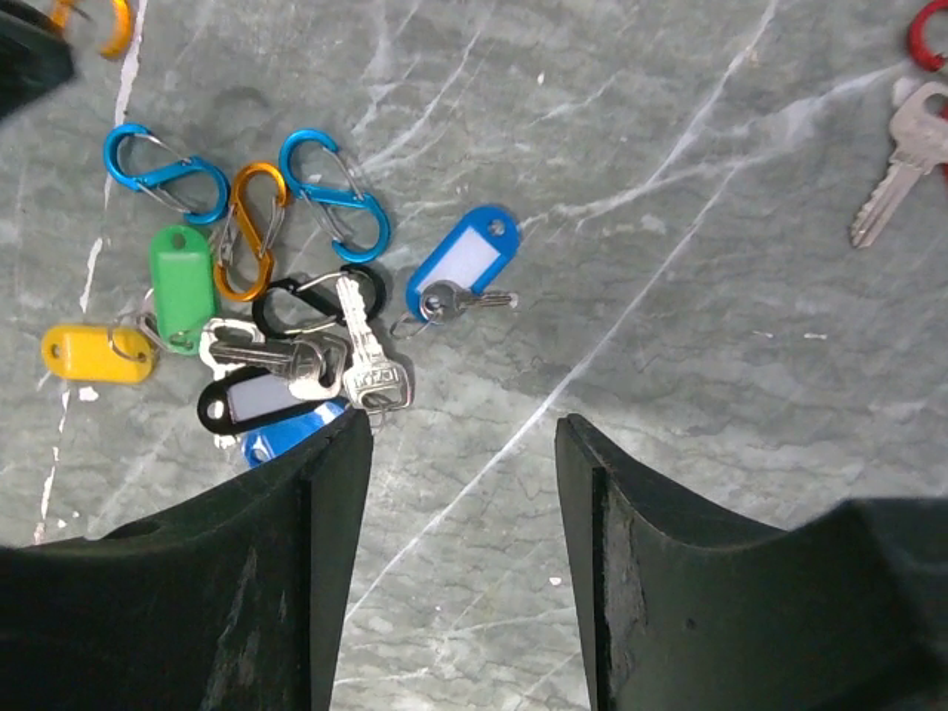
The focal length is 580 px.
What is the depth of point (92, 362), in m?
0.230
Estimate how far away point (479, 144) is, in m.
0.202
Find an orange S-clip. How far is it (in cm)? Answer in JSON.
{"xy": [239, 215], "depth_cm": 21.1}
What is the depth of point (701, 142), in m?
0.193
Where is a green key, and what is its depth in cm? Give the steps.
Pixel: (182, 277)
Edge pixels: (177, 225), (190, 355)
Size in the image = √((190 − 177)² + (355 − 225)²) = 131 px
Actual size ≈ 4.9 cm
Distance from the camera = focal length × actual size ÷ size in the image = 580 × 4.9 ÷ 131 = 21.7 cm
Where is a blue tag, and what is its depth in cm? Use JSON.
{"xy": [277, 437], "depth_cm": 22.1}
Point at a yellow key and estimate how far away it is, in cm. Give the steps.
Pixel: (77, 351)
Edge pixels: (96, 381), (99, 326)
Size in the image = √((99 − 96)² + (381 − 326)²) = 55 px
Actual size ≈ 2.2 cm
Distance from the camera = focal length × actual size ÷ size in the image = 580 × 2.2 ÷ 55 = 23.2 cm
